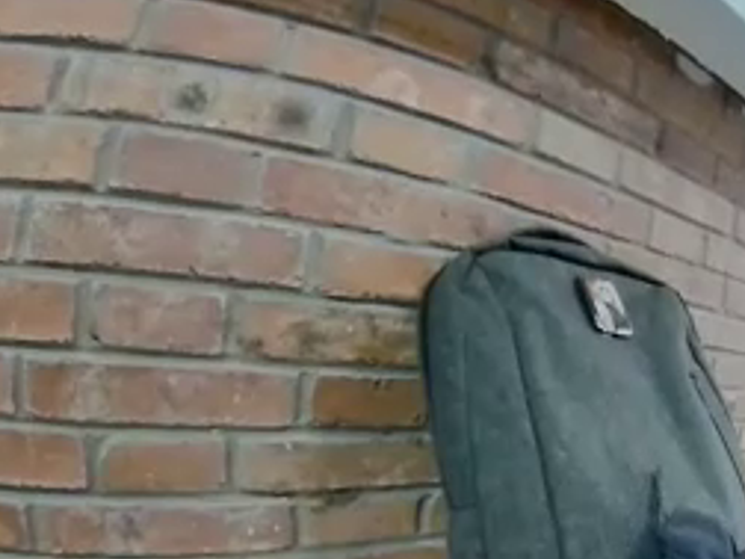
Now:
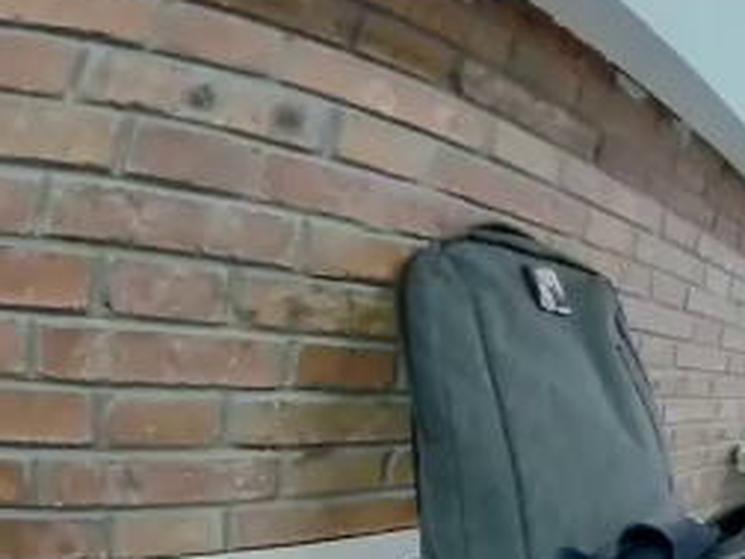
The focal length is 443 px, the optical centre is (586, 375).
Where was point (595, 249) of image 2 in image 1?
[660, 256]
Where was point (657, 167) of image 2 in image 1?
[727, 160]
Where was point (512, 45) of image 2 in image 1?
[554, 24]
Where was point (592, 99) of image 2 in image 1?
[650, 84]
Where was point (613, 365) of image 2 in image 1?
[681, 387]
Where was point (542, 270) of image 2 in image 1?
[598, 282]
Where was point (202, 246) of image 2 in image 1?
[196, 268]
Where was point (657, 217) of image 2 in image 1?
[729, 217]
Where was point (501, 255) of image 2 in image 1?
[547, 266]
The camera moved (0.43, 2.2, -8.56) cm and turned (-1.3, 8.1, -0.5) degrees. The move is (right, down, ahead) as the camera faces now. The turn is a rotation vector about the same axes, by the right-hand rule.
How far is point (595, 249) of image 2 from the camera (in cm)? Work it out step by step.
In image 1: (660, 256)
Lens distortion: small
With the camera's turn undone = (660, 256) rotated by (1.3, -8.1, 0.5) degrees = (598, 247)
Shift in x = 598 - 595 = 3 px, too small to triangulate
Depth ≈ 65.7 cm
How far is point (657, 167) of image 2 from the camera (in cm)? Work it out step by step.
In image 1: (727, 160)
Lens distortion: too large to triangulate
Depth ≈ 71.5 cm
